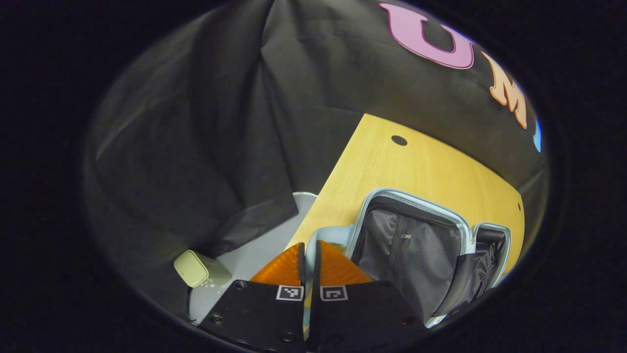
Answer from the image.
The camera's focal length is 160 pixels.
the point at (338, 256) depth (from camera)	4.3 inches
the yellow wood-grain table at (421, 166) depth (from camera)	13.8 inches
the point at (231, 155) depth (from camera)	20.2 inches
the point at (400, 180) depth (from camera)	12.6 inches
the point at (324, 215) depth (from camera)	10.3 inches
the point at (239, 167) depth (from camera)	22.6 inches
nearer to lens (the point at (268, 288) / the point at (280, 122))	The point at (268, 288)
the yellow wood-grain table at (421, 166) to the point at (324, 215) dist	12.1 inches
